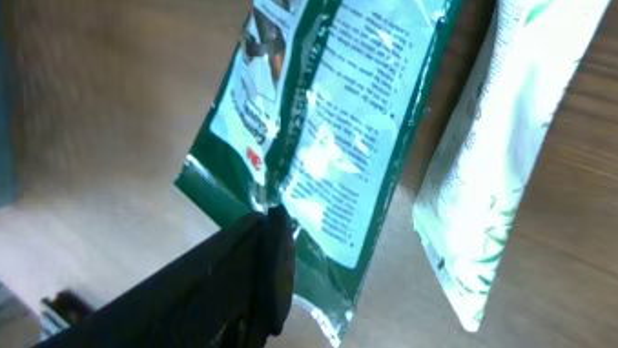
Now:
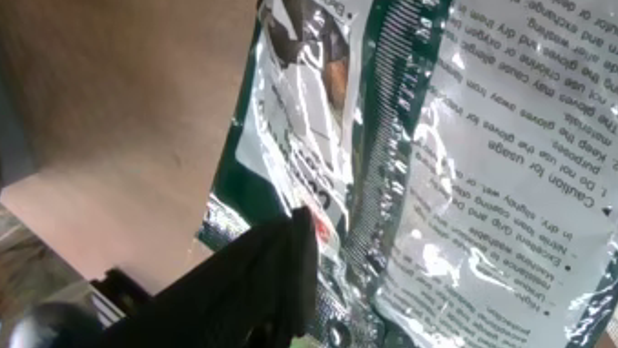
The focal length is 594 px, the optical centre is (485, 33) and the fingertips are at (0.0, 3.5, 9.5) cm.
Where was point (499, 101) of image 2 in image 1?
[350, 64]
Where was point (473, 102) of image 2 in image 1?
[339, 66]
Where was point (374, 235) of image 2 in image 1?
[285, 153]
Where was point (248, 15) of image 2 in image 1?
[229, 54]
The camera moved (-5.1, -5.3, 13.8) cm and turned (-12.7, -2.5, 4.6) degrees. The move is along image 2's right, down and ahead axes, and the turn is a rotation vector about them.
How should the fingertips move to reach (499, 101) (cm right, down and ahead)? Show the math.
Same point in image 1: (350, 64)
Lens distortion: small
With the camera's turn undone = (350, 64) rotated by (12.7, 2.5, -4.6) degrees = (373, -58)
Shift in y = -58 - 101 = -159 px
Pixels from centre = -58 - 33 = -91 px
Depth = (focal length · move down - pixels from centre · move ahead) / shift = (594 · (-5.3) - (-91) · 13.8) / (-159) = (-3148.2 - (-1255.8)) / (-159) = -1892.4 / (-159) = 11.9 cm
Right of the camera = (x - centre x) · depth / focal length = (499 - 485) · 11.9 / 594 = 0.3 cm
Down from the camera = (y - centre y) · depth / focal length = (101 - 33) · 11.9 / 594 = 1.4 cm
Offset = (right, down, depth) - fingertips = (0.3, 1.4, 11.9) - (0.0, 3.5, 9.5) = (0.3, -2.1, 2.4) cm
Between the fingers? no
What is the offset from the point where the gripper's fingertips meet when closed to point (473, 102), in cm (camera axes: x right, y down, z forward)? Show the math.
Same point in image 1: (339, 66)
Lens distortion: small
With the camera's turn undone = (339, 66) rotated by (12.7, 2.5, -4.6) degrees = (363, -55)
Shift in y = -55 - 102 = -157 px
Pixels from centre = -55 - 33 = -88 px
Depth = (focal length · move down - pixels from centre · move ahead) / shift = (594 · (-5.3) - (-88) · 13.8) / (-157) = (-3148.2 - (-1214.4)) / (-157) = -1933.8 / (-157) = 12.3 cm
Right of the camera = (x - centre x) · depth / focal length = (473 - 485) · 12.3 / 594 = -0.2 cm
Down from the camera = (y - centre y) · depth / focal length = (102 - 33) · 12.3 / 594 = 1.4 cm
Offset = (right, down, depth) - fingertips = (-0.2, 1.4, 12.3) - (0.0, 3.5, 9.5) = (-0.2, -2.1, 2.8) cm
Between the fingers? no
